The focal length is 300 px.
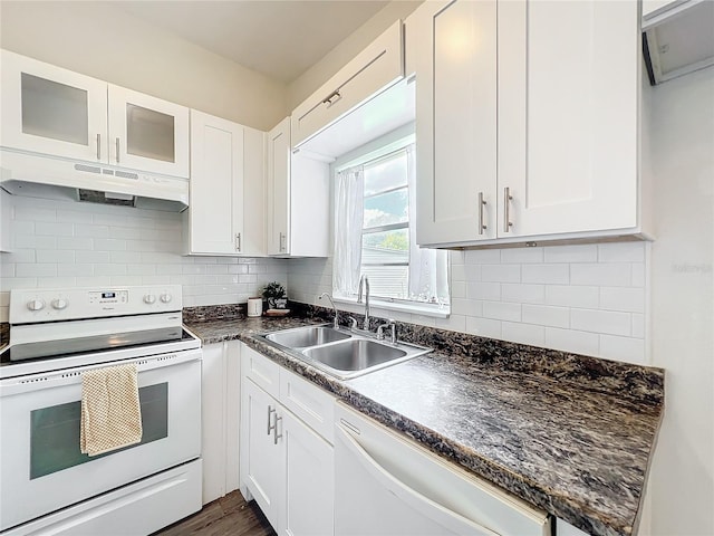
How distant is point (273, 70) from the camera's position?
2.57 metres

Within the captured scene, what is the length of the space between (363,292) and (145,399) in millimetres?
1287

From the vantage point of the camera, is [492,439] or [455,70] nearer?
[492,439]

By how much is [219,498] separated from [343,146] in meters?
2.27

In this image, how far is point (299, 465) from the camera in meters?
1.26

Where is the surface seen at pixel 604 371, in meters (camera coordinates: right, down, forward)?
(0.82, 0.34, 1.00)

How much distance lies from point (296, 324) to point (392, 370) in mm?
1086

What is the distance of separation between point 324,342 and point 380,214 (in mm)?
933

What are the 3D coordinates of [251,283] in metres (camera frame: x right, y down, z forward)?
(-0.90, 0.13, 2.58)

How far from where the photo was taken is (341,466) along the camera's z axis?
102cm

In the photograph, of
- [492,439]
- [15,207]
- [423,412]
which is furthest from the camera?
[15,207]

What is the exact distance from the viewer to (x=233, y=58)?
95.3 inches

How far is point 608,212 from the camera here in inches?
29.2

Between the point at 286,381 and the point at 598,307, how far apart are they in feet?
4.09

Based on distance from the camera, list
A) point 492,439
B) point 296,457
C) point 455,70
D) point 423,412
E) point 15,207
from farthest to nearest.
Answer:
1. point 15,207
2. point 296,457
3. point 455,70
4. point 423,412
5. point 492,439

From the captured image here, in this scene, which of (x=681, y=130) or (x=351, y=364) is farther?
(x=351, y=364)

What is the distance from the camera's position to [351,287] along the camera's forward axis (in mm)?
2146

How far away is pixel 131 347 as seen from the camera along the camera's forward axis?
1457mm

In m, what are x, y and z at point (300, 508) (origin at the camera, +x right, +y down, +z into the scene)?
(-0.23, 0.99, 1.25)

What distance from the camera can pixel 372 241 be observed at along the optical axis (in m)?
2.07

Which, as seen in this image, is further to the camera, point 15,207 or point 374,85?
point 15,207

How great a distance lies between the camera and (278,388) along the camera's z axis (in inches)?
55.9

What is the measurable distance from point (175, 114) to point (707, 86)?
2.44 meters
